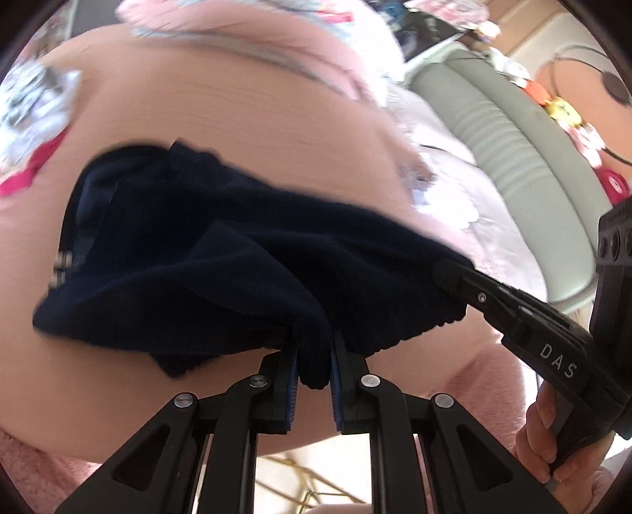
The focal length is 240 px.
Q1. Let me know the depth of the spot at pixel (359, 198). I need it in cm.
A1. I'd say 39.5 centimetres.

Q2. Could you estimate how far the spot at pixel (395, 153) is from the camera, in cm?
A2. The camera is 52.7 centimetres from the spot at pixel (395, 153).

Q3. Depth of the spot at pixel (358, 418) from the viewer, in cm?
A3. Depth: 6.3 centimetres.

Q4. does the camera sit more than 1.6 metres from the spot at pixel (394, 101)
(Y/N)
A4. N

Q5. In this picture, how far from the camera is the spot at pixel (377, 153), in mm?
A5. 518 millimetres, roughly.

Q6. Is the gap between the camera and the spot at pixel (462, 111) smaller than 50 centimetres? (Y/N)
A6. N

